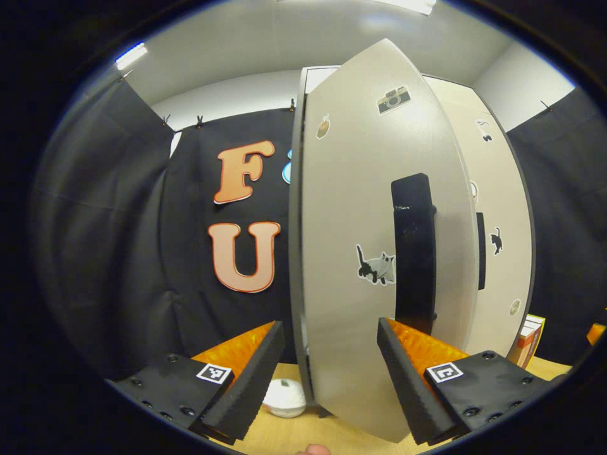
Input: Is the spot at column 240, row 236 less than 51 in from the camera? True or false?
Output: true
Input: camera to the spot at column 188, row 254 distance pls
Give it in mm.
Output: 752
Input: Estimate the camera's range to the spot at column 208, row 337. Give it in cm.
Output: 71.7
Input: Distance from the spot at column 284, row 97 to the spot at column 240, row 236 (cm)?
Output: 88.1
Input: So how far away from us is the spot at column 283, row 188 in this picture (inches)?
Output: 31.8
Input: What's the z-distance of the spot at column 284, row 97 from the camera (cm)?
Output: 90.9
